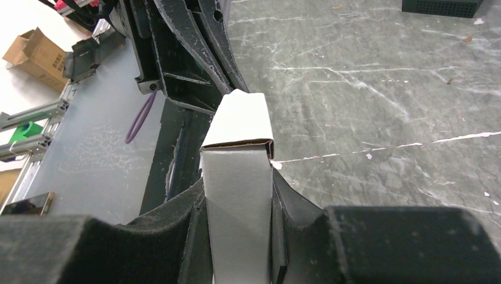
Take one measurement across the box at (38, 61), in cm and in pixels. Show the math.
Actual size ≈ 34.3 cm
Endpoints: (31, 75), (50, 41)
Apparent size = sqrt((50 - 31)^2 + (75 - 41)^2) = 39 px
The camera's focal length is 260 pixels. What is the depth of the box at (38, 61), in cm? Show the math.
Distance from the camera = focal length * actual size / apparent size = 260 * 34.3 / 39 = 228.7 cm
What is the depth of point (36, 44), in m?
2.149
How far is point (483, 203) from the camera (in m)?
0.267
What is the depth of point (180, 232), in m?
0.073
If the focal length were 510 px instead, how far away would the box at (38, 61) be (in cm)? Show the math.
Distance from the camera = focal length * actual size / apparent size = 510 * 34.3 / 39 = 448.5 cm
